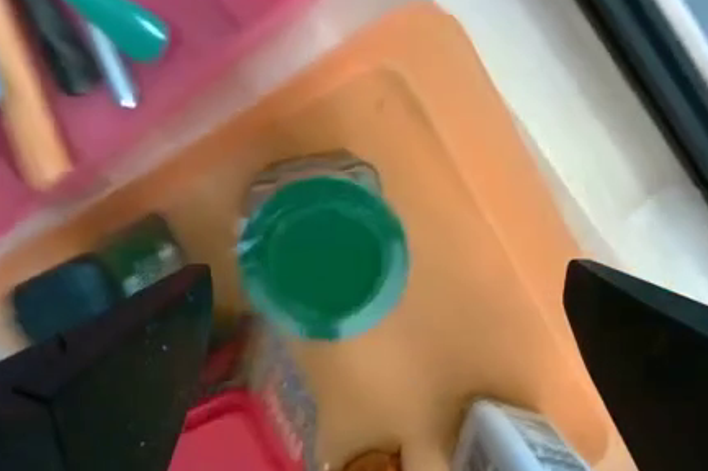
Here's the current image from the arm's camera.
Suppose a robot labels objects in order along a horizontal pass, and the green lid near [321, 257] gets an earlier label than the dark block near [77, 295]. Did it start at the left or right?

Right.

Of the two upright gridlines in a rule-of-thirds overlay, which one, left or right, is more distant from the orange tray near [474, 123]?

Left.

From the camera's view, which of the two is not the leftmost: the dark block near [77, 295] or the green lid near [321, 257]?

The green lid.

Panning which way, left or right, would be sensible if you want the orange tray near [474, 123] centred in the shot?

Right.

